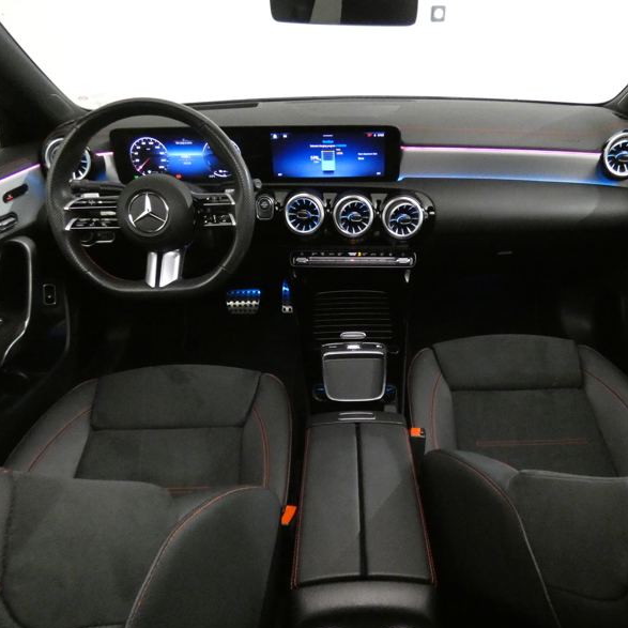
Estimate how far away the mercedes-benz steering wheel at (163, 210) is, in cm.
90.5
